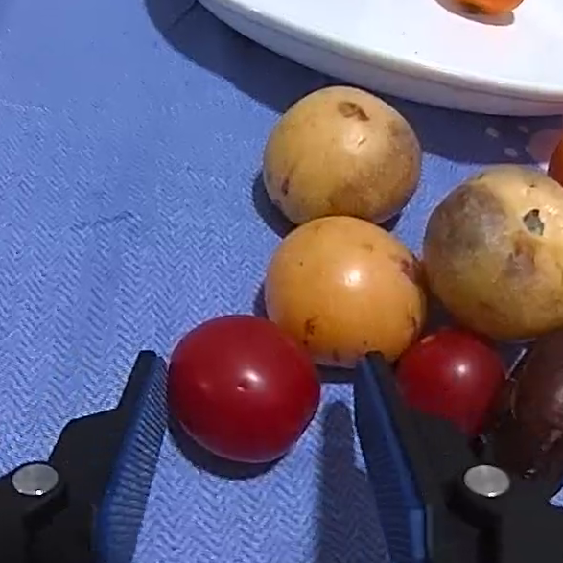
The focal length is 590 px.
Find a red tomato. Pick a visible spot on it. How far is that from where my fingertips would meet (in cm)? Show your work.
Where the fingertips would meet: at (257, 378), depth ~ 13.1 cm
Red tomato: at (245, 389), depth ~ 11.1 cm
Forward = object depth - fingertip depth = 11.1 - 13.1 = -2.0 cm
Right of the fingertips ~ -0.2 cm
Down from the fingertips ~ -0.3 cm
Straight-line distance = sqrt(forward**2 + right**2 + down**2) = sqrt((-2.0)**2 + (-0.2)**2 + (-0.3)**2) = 2.0 cm
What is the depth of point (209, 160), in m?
0.190
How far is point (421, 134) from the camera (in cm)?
21.1
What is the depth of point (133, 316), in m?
0.147
